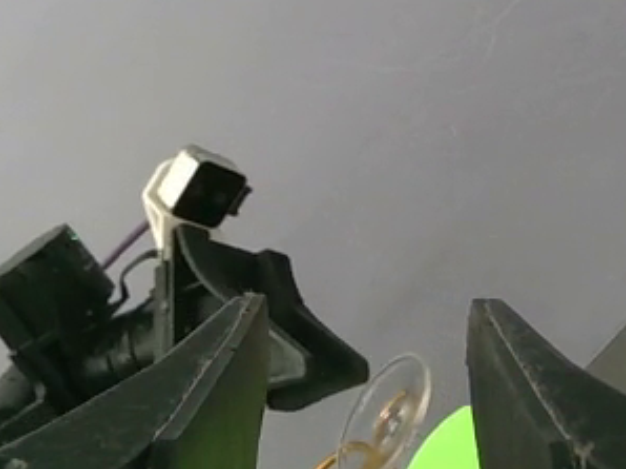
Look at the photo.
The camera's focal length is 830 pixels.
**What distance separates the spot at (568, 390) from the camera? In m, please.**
approximately 0.095m

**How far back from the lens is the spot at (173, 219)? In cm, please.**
approximately 50.5cm

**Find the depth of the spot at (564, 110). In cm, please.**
approximately 81.6cm

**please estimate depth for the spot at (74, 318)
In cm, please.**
approximately 51.3cm

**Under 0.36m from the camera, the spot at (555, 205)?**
no

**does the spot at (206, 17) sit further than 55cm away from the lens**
yes

